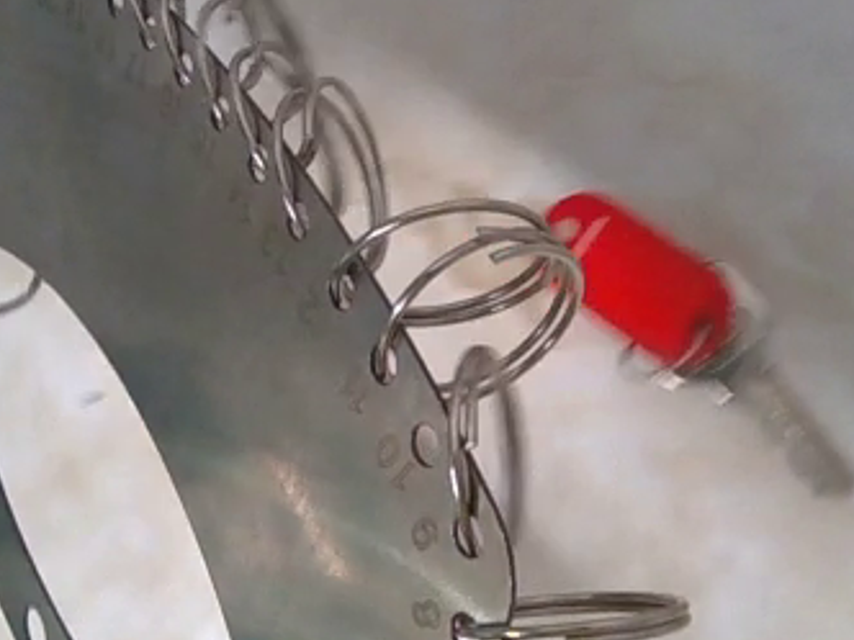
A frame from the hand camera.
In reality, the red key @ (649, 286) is 21 millimetres wide.
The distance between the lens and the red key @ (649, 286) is 205 millimetres.
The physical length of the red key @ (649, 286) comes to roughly 47 millimetres.
